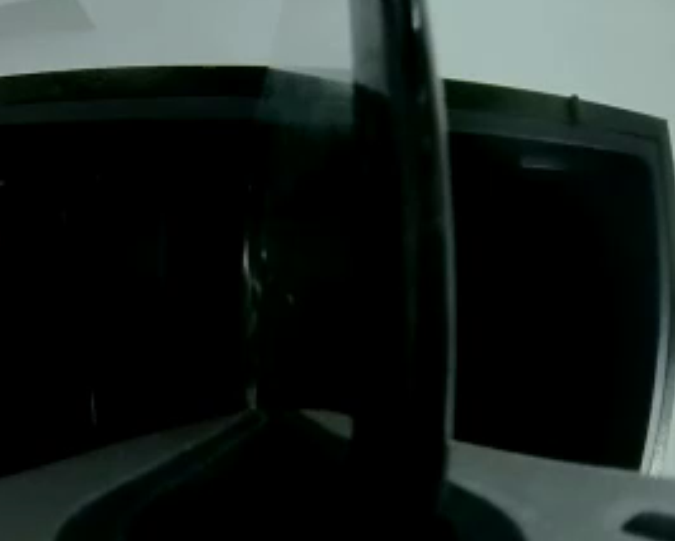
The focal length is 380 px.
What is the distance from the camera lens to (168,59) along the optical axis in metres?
0.576

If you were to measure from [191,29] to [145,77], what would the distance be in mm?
534

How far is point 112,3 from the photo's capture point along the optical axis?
0.534 m

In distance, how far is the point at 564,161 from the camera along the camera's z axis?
255 mm

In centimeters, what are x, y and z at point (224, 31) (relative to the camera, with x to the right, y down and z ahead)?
(-19.2, -42.4, 58.1)

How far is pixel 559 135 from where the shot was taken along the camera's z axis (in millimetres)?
226

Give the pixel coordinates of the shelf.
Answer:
[386,146]

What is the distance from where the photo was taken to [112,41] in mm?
551

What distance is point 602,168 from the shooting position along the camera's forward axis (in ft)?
0.853

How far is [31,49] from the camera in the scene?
1.724 ft

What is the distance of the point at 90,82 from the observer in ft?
0.558

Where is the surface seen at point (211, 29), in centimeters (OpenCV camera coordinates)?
(-21.5, -43.0, 57.7)
